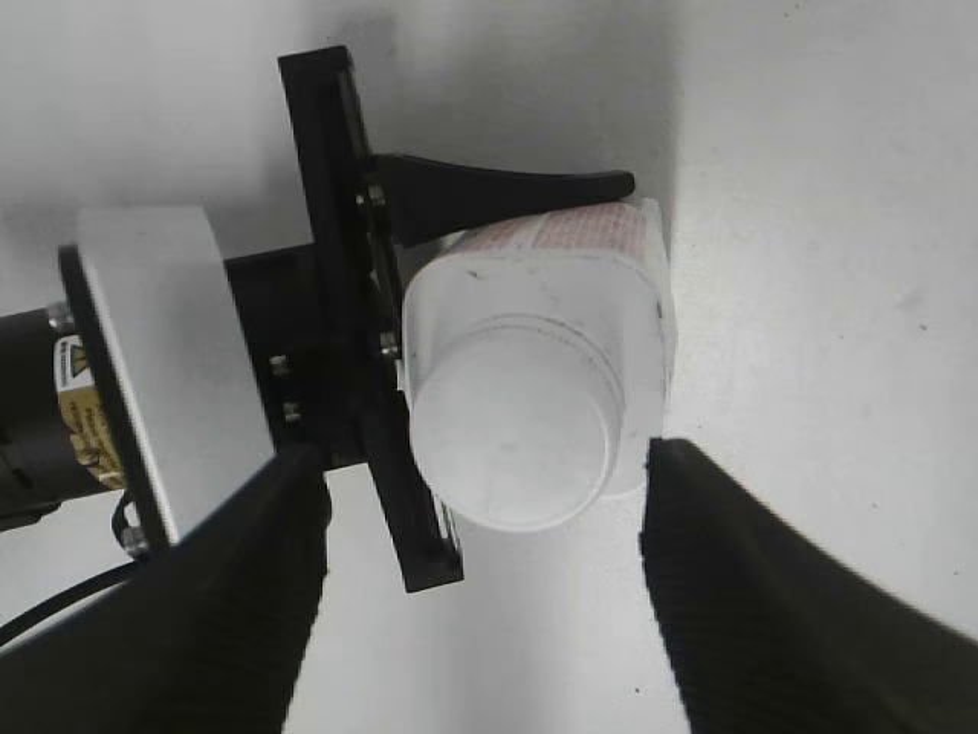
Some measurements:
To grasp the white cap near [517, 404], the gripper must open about 4 cm.
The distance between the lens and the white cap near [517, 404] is 13 cm.
